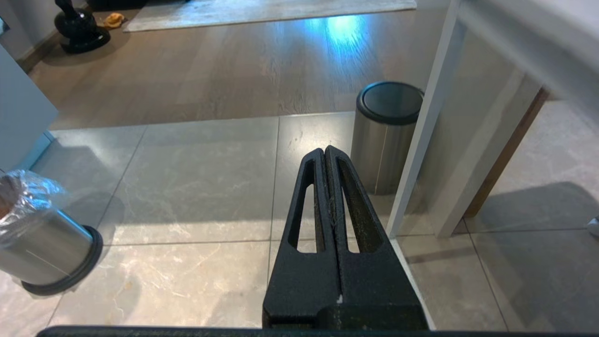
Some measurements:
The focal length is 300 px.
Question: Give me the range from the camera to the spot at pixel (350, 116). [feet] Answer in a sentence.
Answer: The z-distance from the camera to the spot at pixel (350, 116) is 4.1 feet.

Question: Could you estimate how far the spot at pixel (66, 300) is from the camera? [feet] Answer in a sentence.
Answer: Along the camera's viewing axis, the spot at pixel (66, 300) is 2.7 feet out.

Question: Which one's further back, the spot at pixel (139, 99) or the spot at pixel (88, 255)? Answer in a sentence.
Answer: In terms of distance to the camera, between the spot at pixel (139, 99) and the spot at pixel (88, 255) the larger belongs to the spot at pixel (139, 99).

